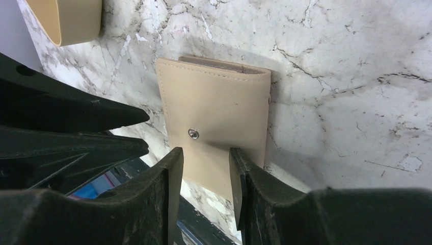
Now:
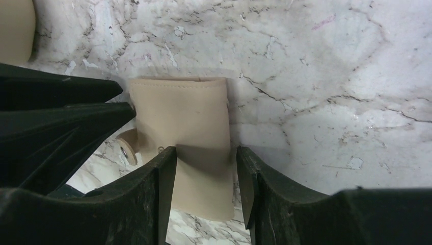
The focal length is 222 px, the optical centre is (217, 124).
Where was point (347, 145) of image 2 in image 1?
[401, 139]
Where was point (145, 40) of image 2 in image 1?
[184, 11]
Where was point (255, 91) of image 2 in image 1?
[289, 65]
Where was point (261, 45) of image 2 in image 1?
[298, 10]
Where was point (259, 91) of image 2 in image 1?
[294, 66]
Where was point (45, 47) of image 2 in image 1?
[109, 23]
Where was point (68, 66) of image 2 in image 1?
[125, 40]
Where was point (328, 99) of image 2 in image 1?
[379, 78]
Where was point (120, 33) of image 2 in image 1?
[164, 5]
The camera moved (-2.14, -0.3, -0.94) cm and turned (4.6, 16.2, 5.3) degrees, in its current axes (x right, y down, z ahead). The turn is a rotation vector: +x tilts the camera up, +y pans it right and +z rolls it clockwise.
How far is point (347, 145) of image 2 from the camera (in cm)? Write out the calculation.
In image 1: (401, 139)
Lens distortion: small
Corrected for the turn = (401, 139) rotated by (-4.6, -16.2, -5.3) degrees = (315, 141)
Parallax in x = 315 - 347 = -32 px
Pixels from centre = 315 - 217 = 98 px
Depth = (focal length * move right - pixels from centre * move ahead) / parallax = (222 * (-2.14) - 98 * (-0.94)) / (-32) = (-475.08 - (-92.12)) / (-32) = -382.96 / (-32) = 12.0 cm
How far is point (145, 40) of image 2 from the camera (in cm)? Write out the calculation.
In image 1: (184, 11)
Lens distortion: small
Corrected for the turn = (184, 11) rotated by (-4.6, -16.2, -5.3) degrees = (107, 30)
Parallax in x = 107 - 145 = -38 px
Pixels from centre = 107 - 217 = -110 px
Depth = (focal length * move right - pixels from centre * move ahead) / parallax = (222 * (-2.14) - (-110) * (-0.94)) / (-38) = (-475.08 - 103.4) / (-38) = -578.48 / (-38) = 15.2 cm
